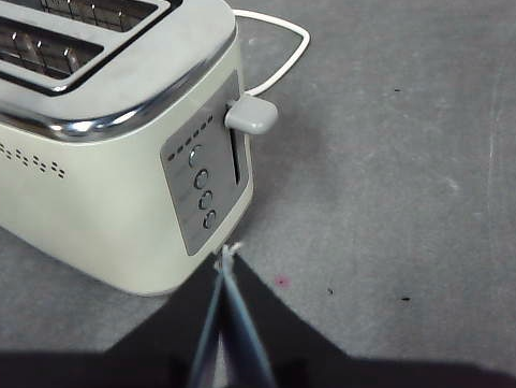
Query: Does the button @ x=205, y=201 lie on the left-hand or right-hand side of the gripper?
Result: left
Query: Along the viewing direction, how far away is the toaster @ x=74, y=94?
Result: 25.0 cm
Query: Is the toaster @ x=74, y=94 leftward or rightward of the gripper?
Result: left
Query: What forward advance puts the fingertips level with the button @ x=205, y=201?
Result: 17.9 cm
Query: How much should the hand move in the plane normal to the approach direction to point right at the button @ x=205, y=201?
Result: left: 1.7 cm; down: 6.6 cm
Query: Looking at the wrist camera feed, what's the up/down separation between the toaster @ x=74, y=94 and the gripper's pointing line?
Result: up: 1.8 cm
